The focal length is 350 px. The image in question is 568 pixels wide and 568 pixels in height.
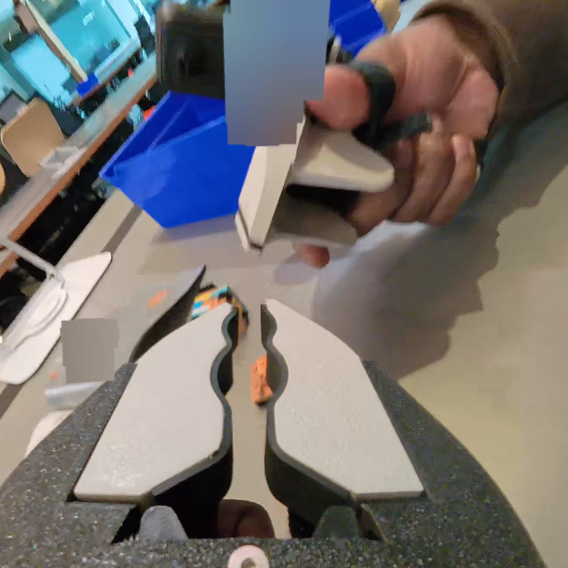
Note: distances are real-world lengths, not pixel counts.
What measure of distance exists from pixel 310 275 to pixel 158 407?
8.88 inches

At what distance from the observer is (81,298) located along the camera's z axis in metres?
0.470

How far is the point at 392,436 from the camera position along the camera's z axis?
73 mm

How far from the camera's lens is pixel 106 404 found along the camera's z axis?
2.97 inches

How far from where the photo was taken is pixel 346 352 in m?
0.099

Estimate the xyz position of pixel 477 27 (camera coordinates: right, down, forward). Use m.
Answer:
(0.103, -0.136, 0.223)

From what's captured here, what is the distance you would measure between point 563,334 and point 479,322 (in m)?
0.036

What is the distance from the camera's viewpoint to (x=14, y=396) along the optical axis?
0.386 metres

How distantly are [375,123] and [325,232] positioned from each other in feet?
0.165

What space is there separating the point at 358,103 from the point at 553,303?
143 mm

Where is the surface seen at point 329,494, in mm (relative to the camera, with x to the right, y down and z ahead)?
(8, 39, 61)

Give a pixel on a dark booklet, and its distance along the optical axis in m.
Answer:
(169,307), 0.314 m

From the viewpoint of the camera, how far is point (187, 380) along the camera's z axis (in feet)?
0.278

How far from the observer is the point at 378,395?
84 millimetres

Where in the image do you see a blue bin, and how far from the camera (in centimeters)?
(179, 168), 38.0 centimeters

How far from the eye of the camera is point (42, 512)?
52mm
